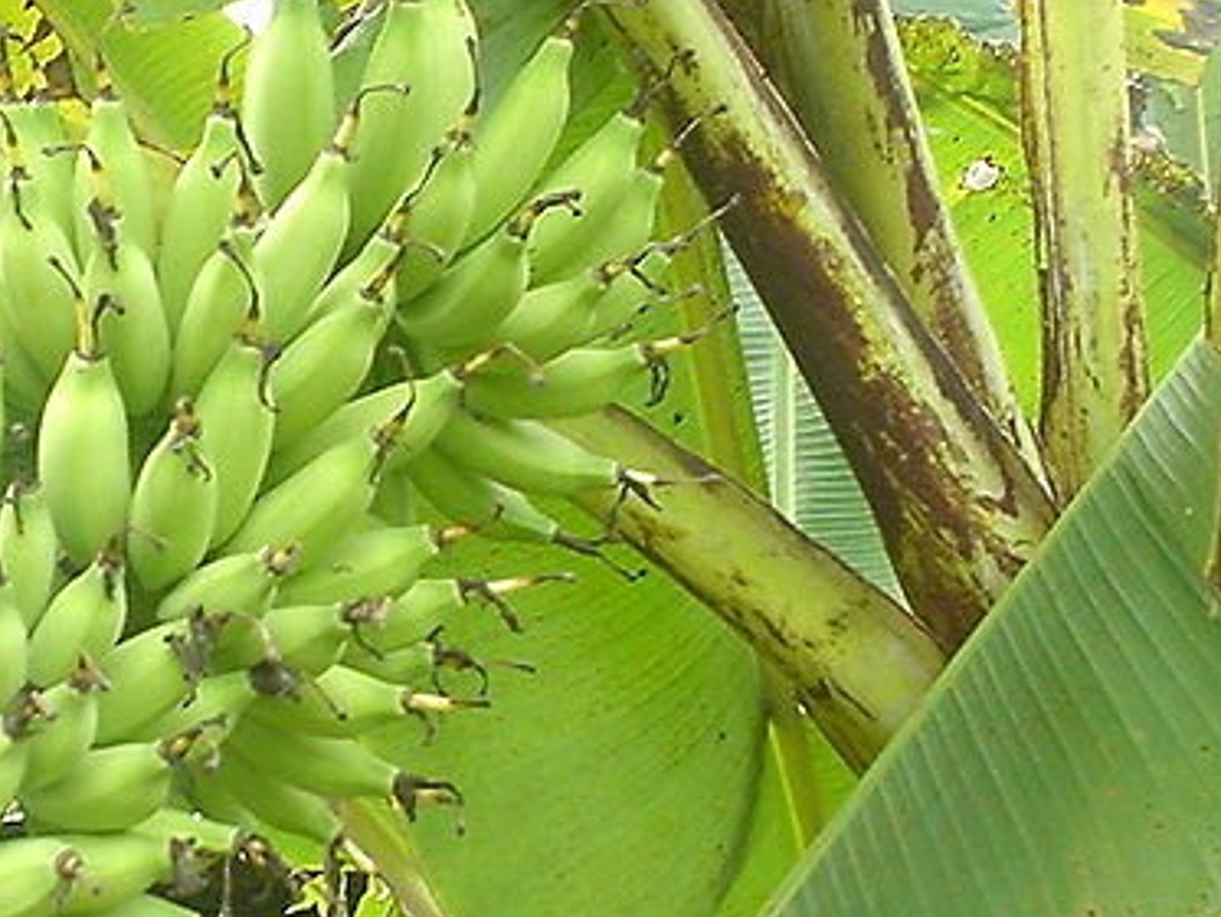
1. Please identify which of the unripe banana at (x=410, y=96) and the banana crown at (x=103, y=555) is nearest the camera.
The banana crown sits closer.
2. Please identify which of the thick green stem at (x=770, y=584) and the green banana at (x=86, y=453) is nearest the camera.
The green banana sits closer.
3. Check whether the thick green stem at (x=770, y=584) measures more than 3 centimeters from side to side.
Yes.
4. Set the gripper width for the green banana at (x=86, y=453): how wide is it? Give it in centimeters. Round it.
Maybe 4 centimeters.
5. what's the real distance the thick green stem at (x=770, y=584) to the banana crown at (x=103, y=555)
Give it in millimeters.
I'd say 483 millimeters.
